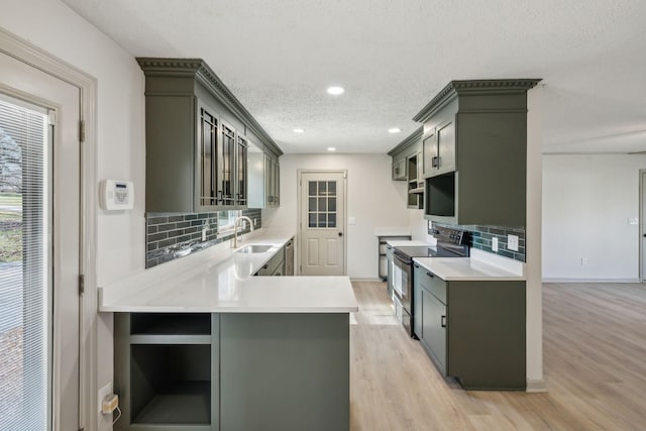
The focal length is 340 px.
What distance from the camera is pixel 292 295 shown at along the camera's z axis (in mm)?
1967

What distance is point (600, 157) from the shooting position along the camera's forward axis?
604 centimetres

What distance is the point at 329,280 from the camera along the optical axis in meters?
2.35

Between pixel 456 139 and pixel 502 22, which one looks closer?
pixel 502 22

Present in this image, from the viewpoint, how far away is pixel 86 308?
1.70m

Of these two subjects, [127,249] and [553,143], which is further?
[553,143]

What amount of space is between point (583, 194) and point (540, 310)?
15.4 feet

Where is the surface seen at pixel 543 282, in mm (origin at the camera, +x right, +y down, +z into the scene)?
(3994, 1206, 6094)

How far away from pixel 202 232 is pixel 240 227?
4.66 ft

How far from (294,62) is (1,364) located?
6.89 feet

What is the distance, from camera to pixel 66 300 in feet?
5.24

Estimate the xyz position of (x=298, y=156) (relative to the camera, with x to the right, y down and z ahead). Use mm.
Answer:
(-454, -1075, 6180)

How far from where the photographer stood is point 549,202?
6031 mm

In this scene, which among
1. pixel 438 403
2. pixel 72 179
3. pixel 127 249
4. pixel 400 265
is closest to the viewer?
pixel 72 179

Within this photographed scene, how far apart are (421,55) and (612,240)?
6.20 m

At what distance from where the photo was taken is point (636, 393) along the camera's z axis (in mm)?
2572

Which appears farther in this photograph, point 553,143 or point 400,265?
point 553,143

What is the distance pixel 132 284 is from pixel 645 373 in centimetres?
409

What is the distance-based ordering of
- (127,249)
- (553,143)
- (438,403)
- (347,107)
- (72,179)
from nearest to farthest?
(72,179) → (127,249) → (438,403) → (347,107) → (553,143)

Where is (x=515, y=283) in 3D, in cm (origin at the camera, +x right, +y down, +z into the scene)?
(146, 51, 255)

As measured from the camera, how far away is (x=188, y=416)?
75.6 inches

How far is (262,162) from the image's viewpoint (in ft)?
14.9

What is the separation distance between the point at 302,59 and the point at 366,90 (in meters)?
0.73
